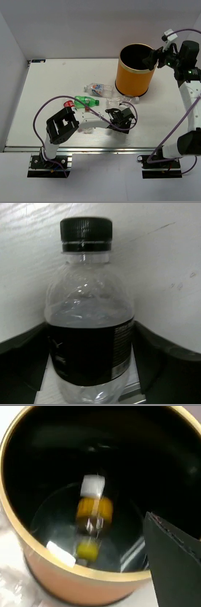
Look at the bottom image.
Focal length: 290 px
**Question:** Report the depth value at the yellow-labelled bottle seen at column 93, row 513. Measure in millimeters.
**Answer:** 424

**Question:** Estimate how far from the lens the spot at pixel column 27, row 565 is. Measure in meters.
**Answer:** 0.48

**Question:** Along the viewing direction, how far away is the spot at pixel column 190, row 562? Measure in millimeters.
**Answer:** 95

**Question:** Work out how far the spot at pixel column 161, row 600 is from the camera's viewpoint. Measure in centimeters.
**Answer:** 13

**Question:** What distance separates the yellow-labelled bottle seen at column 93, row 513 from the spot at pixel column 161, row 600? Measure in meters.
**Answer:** 0.30

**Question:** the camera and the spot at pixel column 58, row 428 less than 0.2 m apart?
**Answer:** nope

